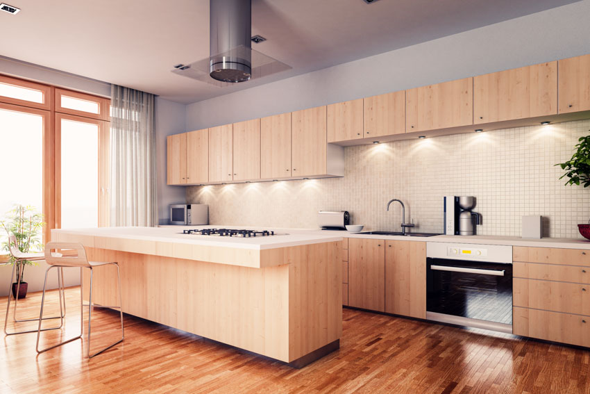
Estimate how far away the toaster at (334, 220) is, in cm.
442.2
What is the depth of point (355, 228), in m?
4.125
